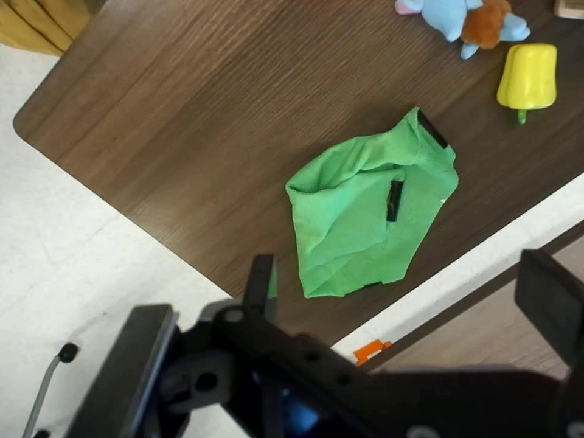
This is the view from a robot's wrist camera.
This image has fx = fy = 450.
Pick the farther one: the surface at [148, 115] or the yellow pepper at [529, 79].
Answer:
The surface at [148, 115]
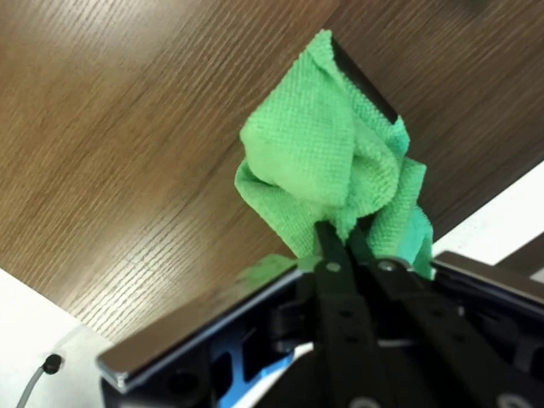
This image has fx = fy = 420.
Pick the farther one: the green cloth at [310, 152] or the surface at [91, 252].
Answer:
The surface at [91, 252]
